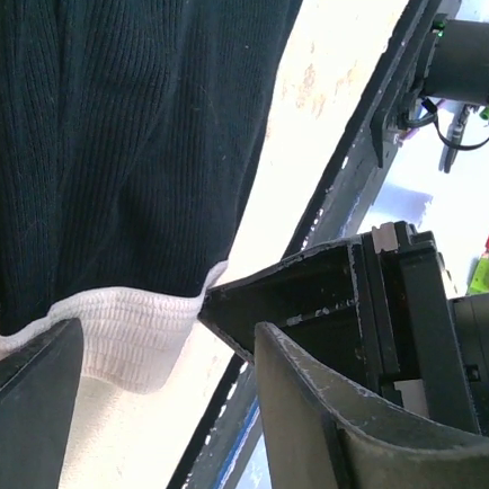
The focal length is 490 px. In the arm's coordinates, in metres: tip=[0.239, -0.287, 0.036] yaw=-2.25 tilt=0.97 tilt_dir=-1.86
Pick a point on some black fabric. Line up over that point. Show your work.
Black fabric: at (118, 67)
Spot straight below the gripper: (122, 307)
Gap right in the image ≈ 0.004 m
Gap up in the image ≈ 0.074 m
Image right, in the arm's axes = (cos(yaw), sin(yaw)) = (cos(-2.25), sin(-2.25)) = (-0.628, -0.778)
Image up, in the arm's axes = (-sin(yaw), cos(yaw)) = (0.778, -0.628)
Move = gap right × image right + gap up × image up = 0.004 × (-0.628, -0.778) + 0.074 × (0.778, -0.628) = (0.055, -0.050) m
New position = tip + move = (0.239, -0.287) + (0.055, -0.050) = (0.294, -0.337) m
Length of the move = √(0.055² + (-0.050)²) = 0.074 m
Already lined up (within 0.02 m)? 0.074 ≥ 0.02, so no
